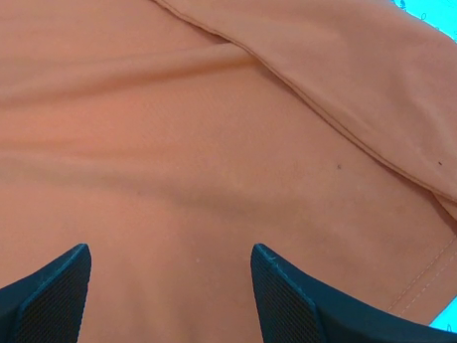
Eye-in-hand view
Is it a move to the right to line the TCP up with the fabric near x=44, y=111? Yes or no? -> no
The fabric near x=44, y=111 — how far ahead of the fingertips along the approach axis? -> 14.3 centimeters
